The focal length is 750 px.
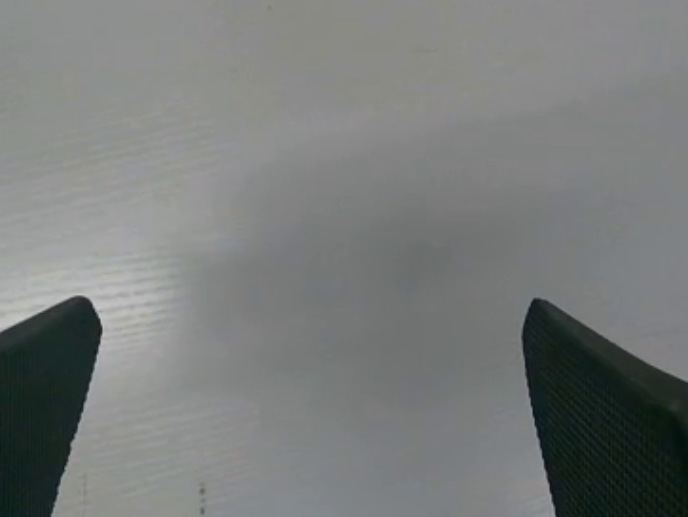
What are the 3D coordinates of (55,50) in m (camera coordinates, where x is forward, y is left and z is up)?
(0.338, 0.133, 0.096)

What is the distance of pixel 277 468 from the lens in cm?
35.1

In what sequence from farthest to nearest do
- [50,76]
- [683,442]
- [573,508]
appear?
1. [50,76]
2. [573,508]
3. [683,442]

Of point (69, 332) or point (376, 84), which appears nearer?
point (69, 332)

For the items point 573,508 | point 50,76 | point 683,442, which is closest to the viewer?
point 683,442

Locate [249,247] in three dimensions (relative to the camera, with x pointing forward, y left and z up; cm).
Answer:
(34.9, 4.4, 0.5)

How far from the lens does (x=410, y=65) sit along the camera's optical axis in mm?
358

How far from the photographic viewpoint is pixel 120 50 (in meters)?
0.342

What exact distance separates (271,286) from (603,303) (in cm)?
16.3

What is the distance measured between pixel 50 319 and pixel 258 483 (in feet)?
0.786

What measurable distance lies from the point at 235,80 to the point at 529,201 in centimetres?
15.3

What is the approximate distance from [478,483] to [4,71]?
0.295 meters

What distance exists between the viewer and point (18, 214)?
1.105 ft

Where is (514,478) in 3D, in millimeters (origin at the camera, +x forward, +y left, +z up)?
(364, -82, -106)

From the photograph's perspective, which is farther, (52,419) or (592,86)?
(592,86)

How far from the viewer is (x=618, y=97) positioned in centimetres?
37.0

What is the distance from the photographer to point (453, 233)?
1.182ft

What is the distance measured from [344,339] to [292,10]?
159 mm

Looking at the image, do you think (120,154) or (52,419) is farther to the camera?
(120,154)

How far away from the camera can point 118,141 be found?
0.342 meters

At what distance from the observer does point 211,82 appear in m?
0.347

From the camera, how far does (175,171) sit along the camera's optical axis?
34.5 cm

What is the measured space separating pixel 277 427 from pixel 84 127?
16.5cm
